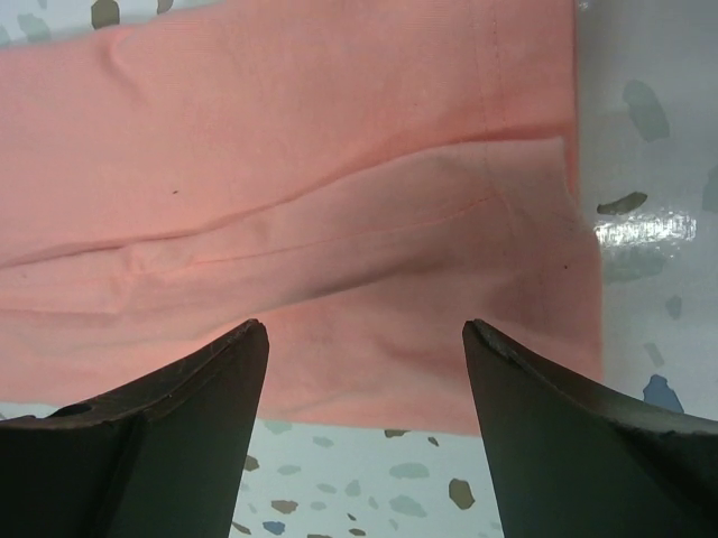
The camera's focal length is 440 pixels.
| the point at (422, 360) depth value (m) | 0.184 |
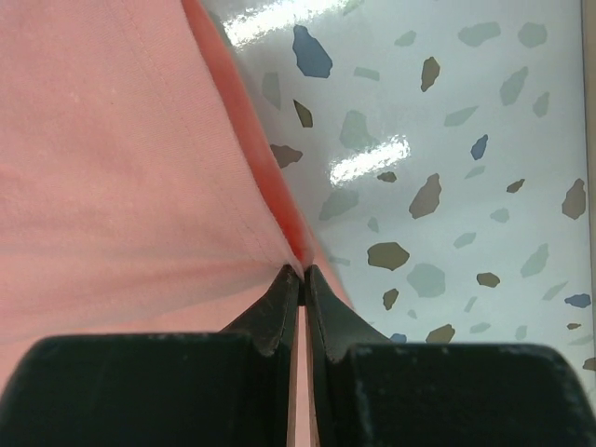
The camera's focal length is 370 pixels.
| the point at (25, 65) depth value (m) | 0.139 |
